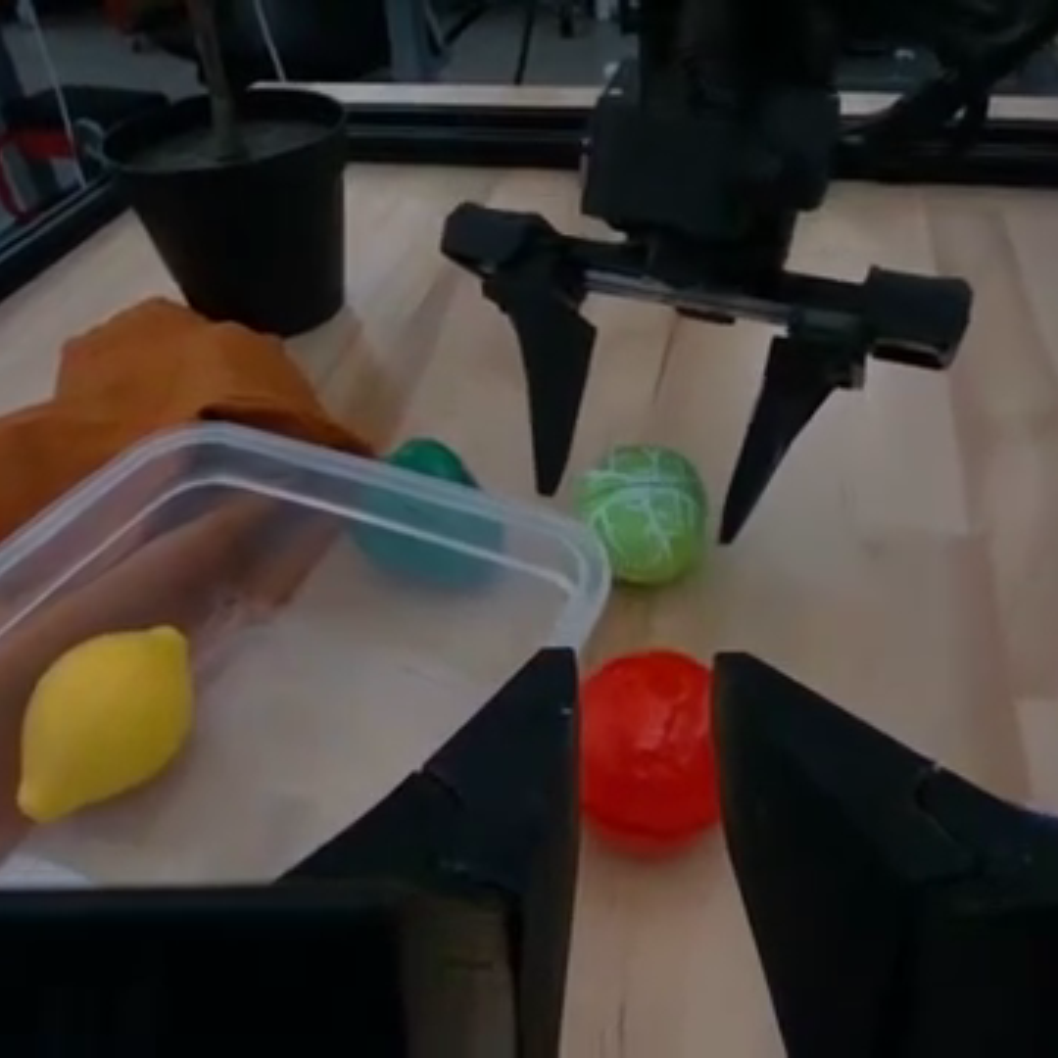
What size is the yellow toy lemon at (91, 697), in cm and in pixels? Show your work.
Real size ≈ 4.4 cm
Opposite edges: (71, 646), (128, 788)
Size in pixels = √((128 - 71)² + (788 - 646)²) = 153 px
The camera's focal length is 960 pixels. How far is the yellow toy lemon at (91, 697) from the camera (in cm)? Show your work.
Distance from the camera = focal length · real size / size in pixels = 960 · 4.4 / 153 = 27.6 cm
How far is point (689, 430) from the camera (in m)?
0.424
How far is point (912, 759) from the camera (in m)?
0.078
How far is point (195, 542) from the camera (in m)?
0.326
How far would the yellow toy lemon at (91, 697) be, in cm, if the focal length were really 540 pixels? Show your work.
Distance from the camera = focal length · real size / size in pixels = 540 · 4.4 / 153 = 15.5 cm
